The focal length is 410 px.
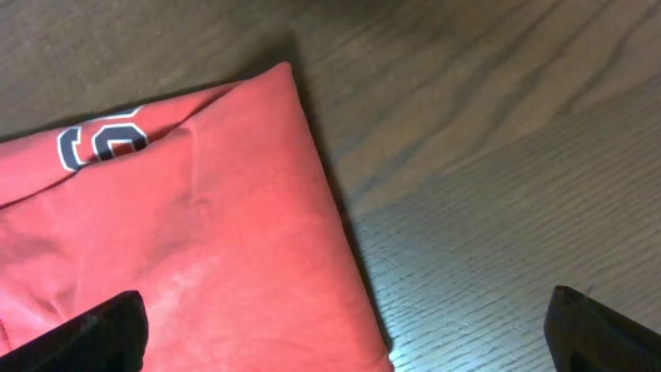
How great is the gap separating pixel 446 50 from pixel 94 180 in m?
0.199

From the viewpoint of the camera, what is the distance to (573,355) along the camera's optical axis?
0.082 m

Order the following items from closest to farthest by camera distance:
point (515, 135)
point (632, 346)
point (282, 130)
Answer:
1. point (632, 346)
2. point (282, 130)
3. point (515, 135)

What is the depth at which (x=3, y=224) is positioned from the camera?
0.228 m

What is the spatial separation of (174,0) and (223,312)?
0.552 feet

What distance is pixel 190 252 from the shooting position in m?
0.199

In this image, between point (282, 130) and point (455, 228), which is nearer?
point (282, 130)

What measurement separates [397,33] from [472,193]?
0.096 metres

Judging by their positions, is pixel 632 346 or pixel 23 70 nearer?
pixel 632 346

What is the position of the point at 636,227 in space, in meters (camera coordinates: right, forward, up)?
(0.167, 0.215, -0.023)

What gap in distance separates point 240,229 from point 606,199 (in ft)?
0.636

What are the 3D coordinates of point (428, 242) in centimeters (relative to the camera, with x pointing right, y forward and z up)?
(5.5, 22.7, -3.1)

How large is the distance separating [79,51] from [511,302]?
281mm

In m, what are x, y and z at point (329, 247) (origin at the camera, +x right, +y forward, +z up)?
(0.000, 0.200, -0.030)

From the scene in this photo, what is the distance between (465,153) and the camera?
0.218 metres

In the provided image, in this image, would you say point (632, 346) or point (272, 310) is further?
point (272, 310)

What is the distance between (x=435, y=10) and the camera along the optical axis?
20.9 cm

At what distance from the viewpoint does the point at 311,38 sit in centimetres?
21.7

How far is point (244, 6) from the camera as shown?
0.217m

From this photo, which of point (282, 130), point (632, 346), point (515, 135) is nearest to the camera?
point (632, 346)

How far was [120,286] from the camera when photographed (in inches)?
8.37

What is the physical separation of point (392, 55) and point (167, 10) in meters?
0.126

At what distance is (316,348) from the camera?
21.0 centimetres
